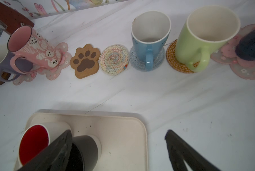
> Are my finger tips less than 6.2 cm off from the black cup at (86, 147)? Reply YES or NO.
NO
